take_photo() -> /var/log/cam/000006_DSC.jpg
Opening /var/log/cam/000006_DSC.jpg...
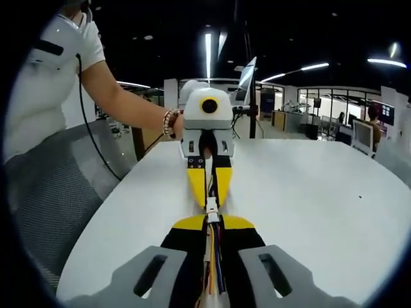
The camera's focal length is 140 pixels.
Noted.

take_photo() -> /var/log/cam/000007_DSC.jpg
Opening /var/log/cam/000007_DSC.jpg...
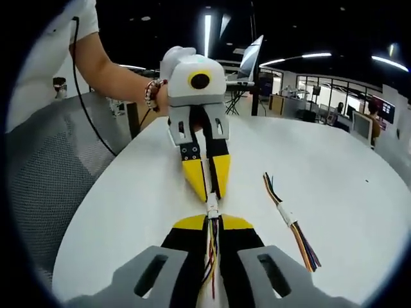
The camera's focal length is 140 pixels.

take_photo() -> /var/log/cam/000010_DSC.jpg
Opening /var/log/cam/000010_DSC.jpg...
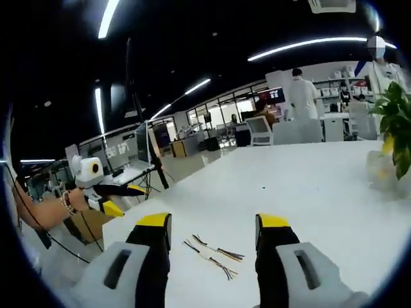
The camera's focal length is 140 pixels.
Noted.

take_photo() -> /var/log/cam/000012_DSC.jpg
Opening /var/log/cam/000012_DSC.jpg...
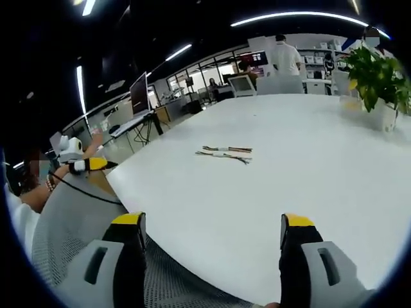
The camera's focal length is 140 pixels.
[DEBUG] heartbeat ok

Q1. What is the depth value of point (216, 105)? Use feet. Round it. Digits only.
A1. 3

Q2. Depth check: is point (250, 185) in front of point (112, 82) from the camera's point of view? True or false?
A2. true

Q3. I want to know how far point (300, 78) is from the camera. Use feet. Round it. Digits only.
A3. 3

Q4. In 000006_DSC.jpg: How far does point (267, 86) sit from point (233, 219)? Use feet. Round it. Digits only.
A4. 22

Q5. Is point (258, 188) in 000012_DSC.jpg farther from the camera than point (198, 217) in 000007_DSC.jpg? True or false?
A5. true

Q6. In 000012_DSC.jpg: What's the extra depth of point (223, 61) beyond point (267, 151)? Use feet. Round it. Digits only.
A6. 15

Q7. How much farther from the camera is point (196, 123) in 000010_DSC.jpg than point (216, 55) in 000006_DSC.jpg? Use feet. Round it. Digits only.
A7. 6

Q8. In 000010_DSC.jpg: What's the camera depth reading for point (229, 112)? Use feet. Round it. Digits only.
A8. 19

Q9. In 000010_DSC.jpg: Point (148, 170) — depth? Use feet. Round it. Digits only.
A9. 2

